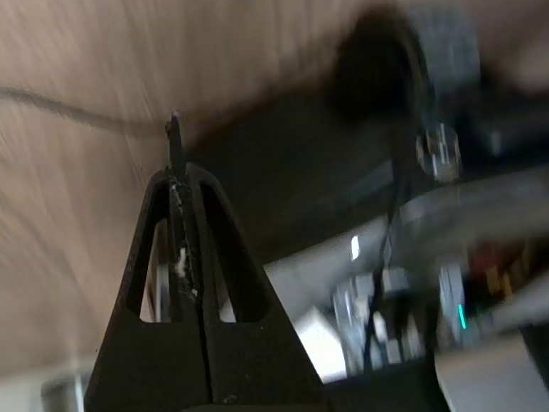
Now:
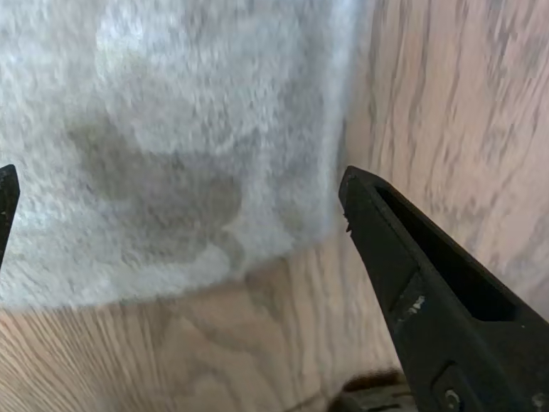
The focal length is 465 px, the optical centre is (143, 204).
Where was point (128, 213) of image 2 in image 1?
out of view
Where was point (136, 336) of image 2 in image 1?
out of view
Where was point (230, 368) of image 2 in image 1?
out of view
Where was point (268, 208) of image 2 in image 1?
out of view
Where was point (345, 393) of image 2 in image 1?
[357, 19]
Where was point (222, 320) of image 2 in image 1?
out of view
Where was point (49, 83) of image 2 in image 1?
out of view
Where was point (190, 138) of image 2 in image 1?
out of view
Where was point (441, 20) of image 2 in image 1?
out of view
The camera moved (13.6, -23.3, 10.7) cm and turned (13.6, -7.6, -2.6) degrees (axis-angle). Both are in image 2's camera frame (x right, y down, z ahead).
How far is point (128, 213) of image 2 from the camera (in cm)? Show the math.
In image 1: out of view, so can't triangulate
Depth ~ 20.3 cm
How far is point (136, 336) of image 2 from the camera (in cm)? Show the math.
In image 1: out of view, so can't triangulate
Depth ~ 30.8 cm
